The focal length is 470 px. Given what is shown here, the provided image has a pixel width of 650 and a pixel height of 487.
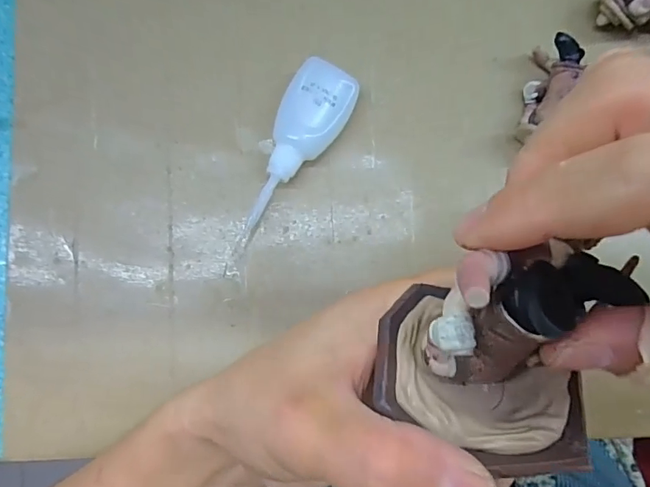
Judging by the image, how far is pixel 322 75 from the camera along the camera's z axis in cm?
24.2

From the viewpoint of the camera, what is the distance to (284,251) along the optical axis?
25.4 cm

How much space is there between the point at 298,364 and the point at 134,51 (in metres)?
0.205

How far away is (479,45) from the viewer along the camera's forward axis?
26.7cm

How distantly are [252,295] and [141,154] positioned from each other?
0.324ft

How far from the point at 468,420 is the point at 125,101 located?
0.233 meters

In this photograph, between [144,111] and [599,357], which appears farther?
[144,111]

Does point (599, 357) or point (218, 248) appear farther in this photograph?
point (218, 248)

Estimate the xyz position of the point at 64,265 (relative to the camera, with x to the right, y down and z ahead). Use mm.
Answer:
(-139, 12, 250)

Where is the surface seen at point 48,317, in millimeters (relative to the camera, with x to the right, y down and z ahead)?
(-145, 39, 245)

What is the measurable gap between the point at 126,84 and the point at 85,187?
0.061 meters

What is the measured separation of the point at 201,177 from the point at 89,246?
0.070 m

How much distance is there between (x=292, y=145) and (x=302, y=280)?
7.2 cm

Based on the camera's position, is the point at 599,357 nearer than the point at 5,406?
Yes

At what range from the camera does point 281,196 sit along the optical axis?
0.846 feet

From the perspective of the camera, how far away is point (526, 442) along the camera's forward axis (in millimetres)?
124

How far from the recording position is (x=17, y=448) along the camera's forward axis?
0.240 metres

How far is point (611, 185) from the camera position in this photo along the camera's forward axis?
8.5cm

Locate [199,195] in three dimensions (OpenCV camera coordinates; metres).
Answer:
(-0.069, -0.026, 0.256)

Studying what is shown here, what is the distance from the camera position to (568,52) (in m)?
0.242

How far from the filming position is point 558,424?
12.7 centimetres
